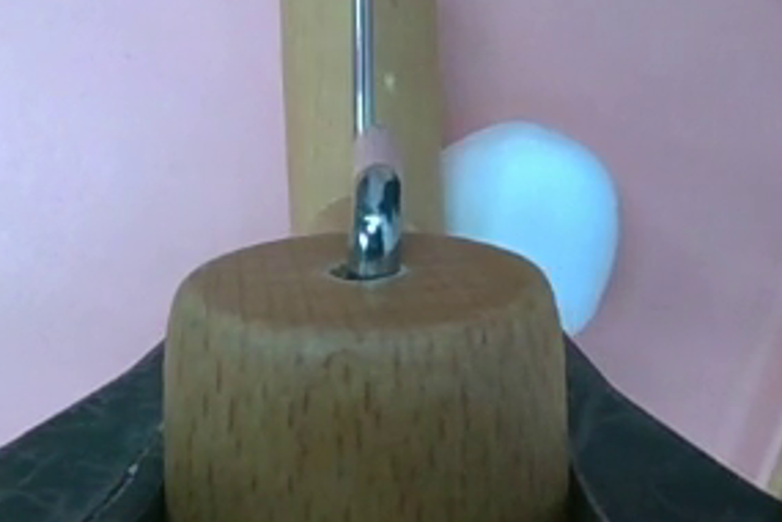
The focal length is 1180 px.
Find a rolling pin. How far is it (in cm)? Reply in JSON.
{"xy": [366, 336], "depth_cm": 7.7}
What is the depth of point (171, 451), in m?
0.084
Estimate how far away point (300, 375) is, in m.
0.077
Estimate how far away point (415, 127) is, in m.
0.219
